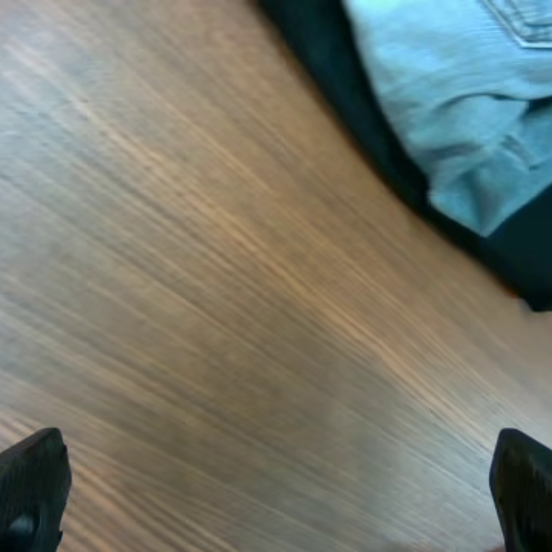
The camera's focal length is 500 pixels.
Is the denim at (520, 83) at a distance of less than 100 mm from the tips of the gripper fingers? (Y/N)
N
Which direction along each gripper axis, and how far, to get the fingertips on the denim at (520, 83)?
100 mm to the right, 54 mm up, 153 mm forward
